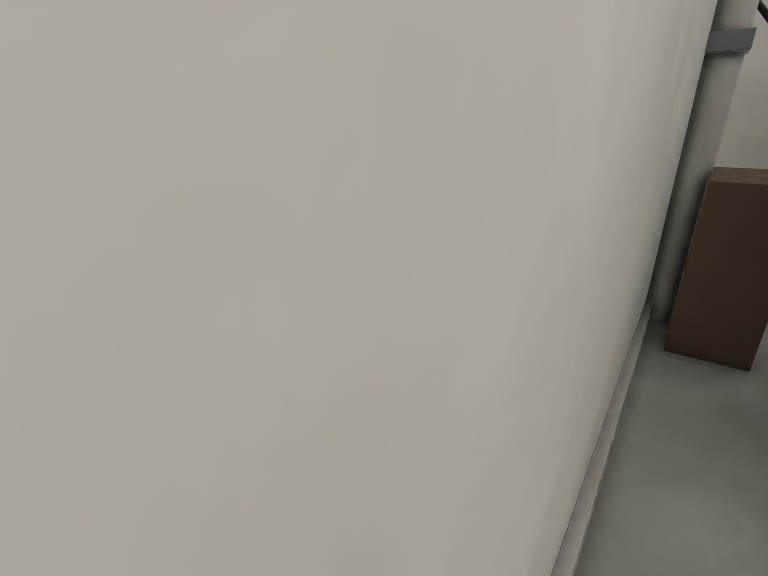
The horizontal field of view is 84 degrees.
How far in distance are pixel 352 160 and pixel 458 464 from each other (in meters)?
0.153

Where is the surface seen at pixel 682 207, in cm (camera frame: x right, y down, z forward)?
(112.5, -30.3, 159.6)

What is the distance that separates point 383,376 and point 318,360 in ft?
0.100

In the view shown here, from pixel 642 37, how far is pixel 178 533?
17.84 inches

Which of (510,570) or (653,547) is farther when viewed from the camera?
(653,547)

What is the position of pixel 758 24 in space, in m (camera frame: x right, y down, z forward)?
(2.146, -1.510, 2.428)

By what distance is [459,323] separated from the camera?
0.517 ft

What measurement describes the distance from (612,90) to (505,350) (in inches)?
8.44

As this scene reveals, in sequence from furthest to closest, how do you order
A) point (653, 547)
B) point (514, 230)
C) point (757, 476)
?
1. point (757, 476)
2. point (653, 547)
3. point (514, 230)

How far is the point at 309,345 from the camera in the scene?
0.091m

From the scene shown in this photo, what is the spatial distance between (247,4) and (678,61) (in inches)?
33.51

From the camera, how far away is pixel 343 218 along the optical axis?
91 mm

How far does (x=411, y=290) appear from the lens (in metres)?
0.123

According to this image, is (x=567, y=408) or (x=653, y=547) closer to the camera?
(x=567, y=408)

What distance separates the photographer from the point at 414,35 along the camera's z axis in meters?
0.098

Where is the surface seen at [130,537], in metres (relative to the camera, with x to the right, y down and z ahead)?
(-0.040, 0.039, 0.066)

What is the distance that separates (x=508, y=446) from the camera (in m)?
0.266

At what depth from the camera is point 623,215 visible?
1.666 ft

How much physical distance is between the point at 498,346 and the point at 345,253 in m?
0.132

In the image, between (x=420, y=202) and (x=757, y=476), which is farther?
(x=757, y=476)

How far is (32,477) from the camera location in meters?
0.053

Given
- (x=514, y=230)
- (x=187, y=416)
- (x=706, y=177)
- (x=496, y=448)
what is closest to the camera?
(x=187, y=416)

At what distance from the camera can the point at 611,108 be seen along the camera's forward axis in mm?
309
